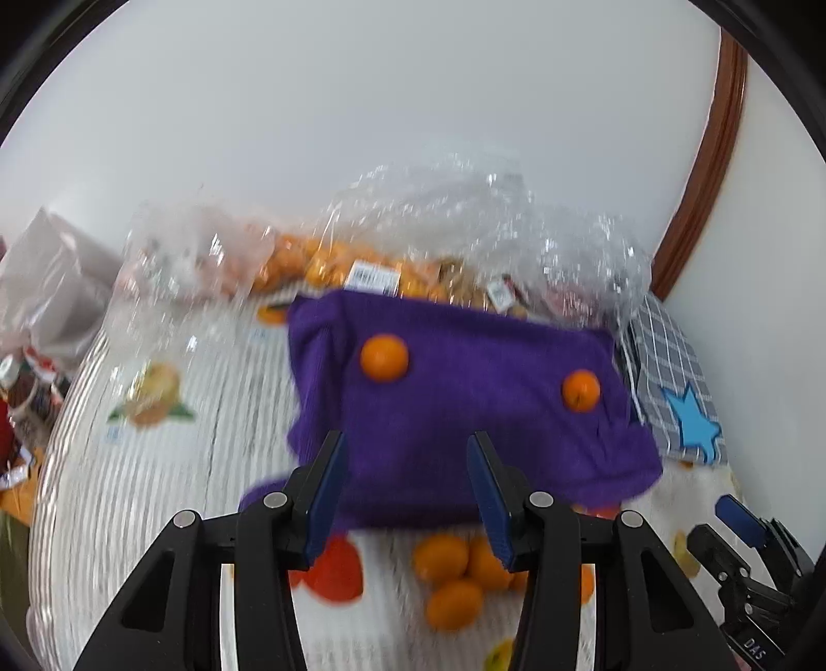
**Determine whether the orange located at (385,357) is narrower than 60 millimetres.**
yes

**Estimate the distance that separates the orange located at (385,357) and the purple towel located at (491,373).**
117 millimetres

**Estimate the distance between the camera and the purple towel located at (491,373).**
314 millimetres

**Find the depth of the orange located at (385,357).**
259 millimetres

